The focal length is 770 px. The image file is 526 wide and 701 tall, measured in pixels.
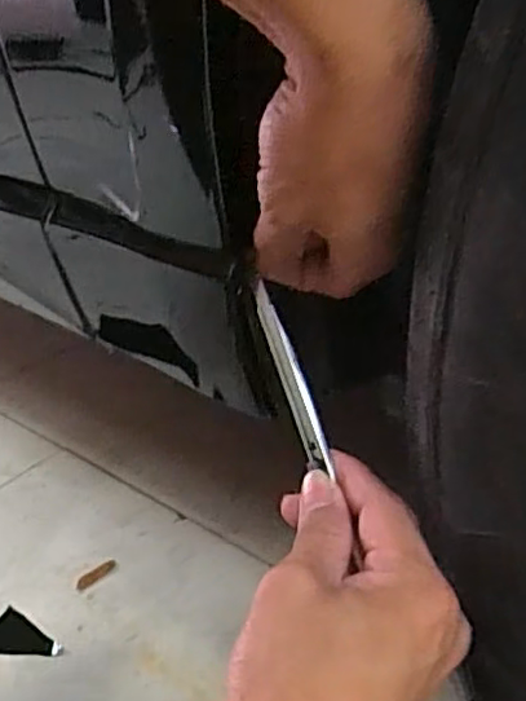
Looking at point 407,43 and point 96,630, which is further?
point 96,630

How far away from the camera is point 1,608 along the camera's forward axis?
0.621m

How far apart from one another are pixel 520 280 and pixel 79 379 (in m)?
0.826

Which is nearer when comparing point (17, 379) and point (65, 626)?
point (65, 626)

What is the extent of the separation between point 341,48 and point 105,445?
668mm

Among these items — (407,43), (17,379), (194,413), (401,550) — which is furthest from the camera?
(17,379)

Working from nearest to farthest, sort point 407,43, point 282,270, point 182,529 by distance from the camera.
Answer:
point 407,43
point 282,270
point 182,529

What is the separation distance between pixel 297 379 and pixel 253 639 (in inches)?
4.15

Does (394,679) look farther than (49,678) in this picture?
No

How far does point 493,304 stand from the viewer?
0.224 m

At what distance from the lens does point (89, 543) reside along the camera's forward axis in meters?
0.689

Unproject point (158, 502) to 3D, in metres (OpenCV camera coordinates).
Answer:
(-0.103, 0.148, 0.737)

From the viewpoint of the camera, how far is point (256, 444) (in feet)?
2.568

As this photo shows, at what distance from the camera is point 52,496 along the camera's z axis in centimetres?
75.4

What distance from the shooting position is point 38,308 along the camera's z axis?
47.5cm

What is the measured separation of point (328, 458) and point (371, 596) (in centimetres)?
7.0

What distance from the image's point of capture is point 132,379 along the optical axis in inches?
37.20

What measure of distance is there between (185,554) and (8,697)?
19.5 centimetres

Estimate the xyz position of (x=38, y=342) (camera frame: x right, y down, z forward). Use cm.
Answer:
(-33.3, -1.2, 109.8)

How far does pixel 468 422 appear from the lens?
0.801ft

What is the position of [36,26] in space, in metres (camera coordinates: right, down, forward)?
(-0.202, -0.289, 0.663)

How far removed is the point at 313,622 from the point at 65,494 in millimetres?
560

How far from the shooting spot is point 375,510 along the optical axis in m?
0.283
